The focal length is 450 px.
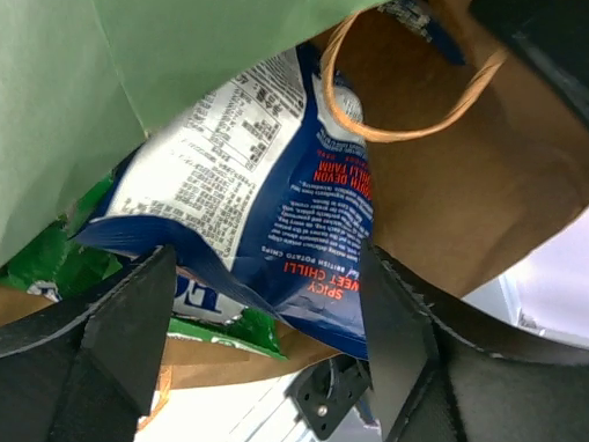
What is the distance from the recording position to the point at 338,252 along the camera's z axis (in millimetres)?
158

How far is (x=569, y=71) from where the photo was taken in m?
0.11

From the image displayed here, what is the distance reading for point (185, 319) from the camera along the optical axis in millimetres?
175

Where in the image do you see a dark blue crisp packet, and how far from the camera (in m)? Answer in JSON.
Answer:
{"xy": [292, 212], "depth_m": 0.156}

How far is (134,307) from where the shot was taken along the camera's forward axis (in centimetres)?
11.1

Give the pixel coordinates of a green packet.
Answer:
(60, 264)

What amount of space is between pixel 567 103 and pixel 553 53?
0.01 meters

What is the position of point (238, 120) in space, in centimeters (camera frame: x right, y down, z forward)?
(-1.7, -3.1, 13.9)

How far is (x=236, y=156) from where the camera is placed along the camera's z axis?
14.1cm

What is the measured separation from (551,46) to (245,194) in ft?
0.30

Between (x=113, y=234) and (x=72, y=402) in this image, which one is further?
(x=113, y=234)

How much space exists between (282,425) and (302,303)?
0.28 meters

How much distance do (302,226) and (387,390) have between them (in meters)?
0.06

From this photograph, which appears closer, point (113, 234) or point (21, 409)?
point (21, 409)

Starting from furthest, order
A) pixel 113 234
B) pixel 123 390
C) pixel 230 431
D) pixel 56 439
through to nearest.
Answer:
pixel 230 431 > pixel 113 234 > pixel 123 390 > pixel 56 439

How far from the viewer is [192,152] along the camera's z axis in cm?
13.4

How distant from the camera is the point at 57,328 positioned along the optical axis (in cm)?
8.3

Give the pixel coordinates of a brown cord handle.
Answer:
(410, 135)

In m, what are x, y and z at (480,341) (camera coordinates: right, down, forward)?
(0.031, 0.020, 0.077)

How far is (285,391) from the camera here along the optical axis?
396 millimetres
